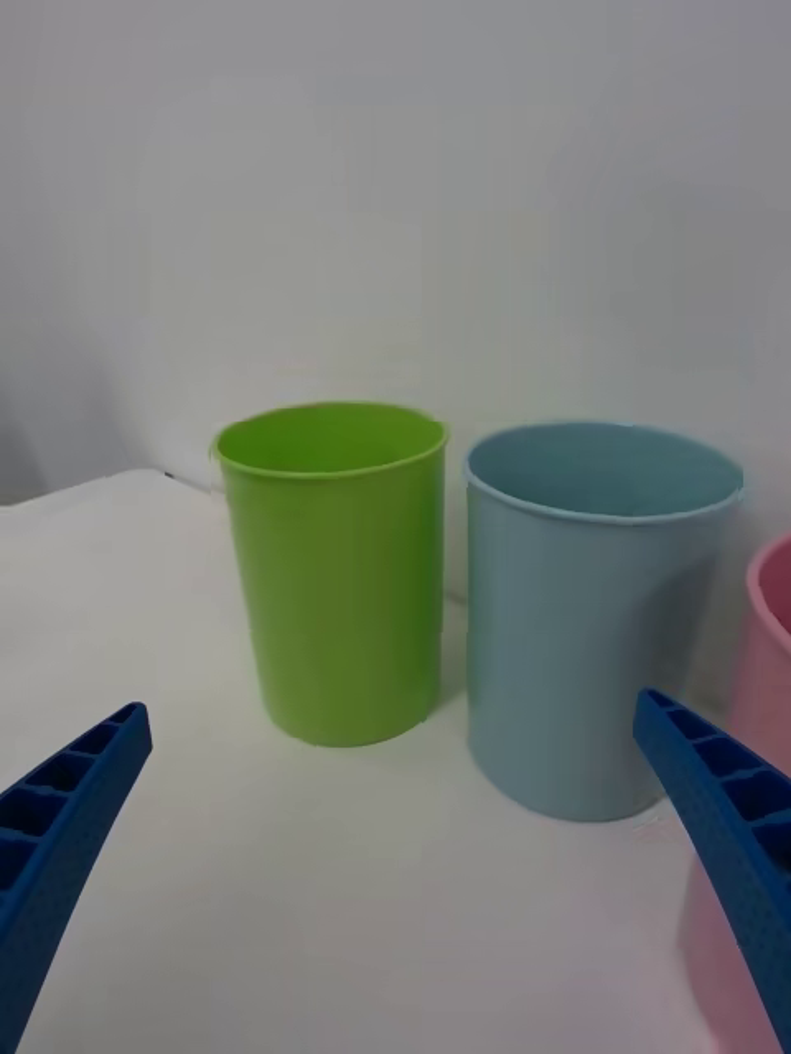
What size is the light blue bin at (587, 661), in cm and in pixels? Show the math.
Actual span ≈ 26.5 cm
Opposite edges: (603, 424), (603, 820)
Span in the image = 820 - 424 = 396 px
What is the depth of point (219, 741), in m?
0.494
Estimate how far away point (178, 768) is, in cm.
47.1
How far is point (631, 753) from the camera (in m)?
0.391
